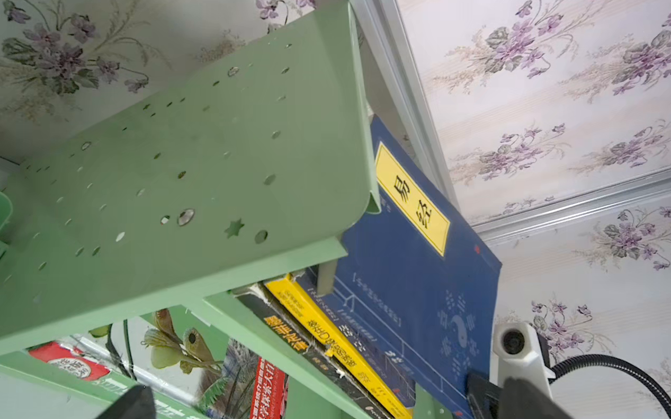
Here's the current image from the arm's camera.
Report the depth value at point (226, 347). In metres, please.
0.33 metres.
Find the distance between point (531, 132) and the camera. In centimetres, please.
53 centimetres.
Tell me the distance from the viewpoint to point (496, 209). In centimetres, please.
72 centimetres.
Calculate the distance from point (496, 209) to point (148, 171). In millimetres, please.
669 millimetres.
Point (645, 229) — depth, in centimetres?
68 centimetres.
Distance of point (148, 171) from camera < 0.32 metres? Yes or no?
Yes.
